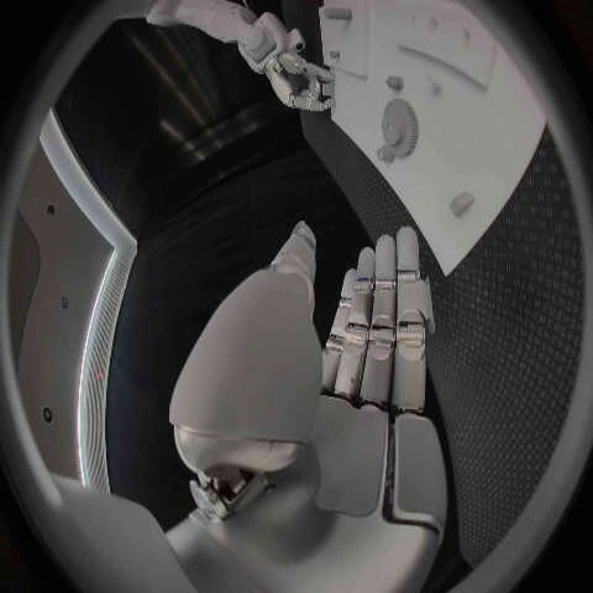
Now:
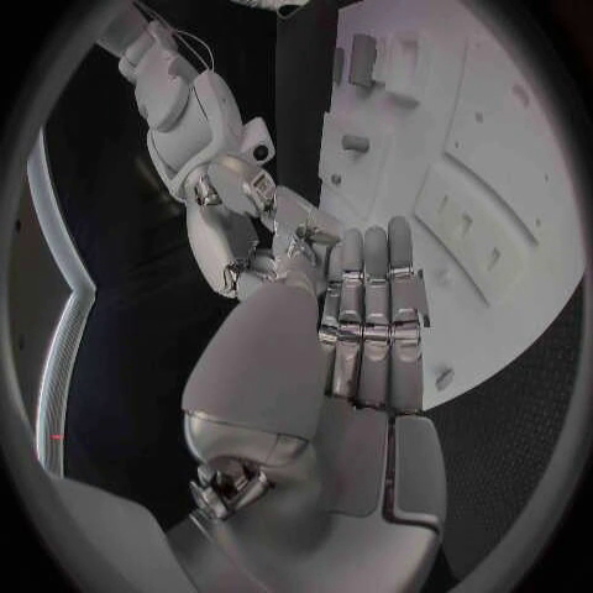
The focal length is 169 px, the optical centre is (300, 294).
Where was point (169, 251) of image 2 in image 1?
[203, 193]
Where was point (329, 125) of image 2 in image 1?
[323, 16]
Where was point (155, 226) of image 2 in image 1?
[186, 173]
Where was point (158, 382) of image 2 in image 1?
[195, 304]
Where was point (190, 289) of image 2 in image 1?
[225, 221]
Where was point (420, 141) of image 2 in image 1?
out of view
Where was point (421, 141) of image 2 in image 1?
out of view
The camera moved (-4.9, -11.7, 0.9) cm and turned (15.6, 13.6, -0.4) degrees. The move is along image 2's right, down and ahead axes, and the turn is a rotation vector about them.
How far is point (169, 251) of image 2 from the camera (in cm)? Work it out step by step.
In image 1: (203, 193)
Lens distortion: too large to triangulate
Depth ≈ 142.9 cm
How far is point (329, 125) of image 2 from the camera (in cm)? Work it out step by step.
In image 1: (323, 16)
Lens distortion: too large to triangulate
Depth ≈ 23.1 cm
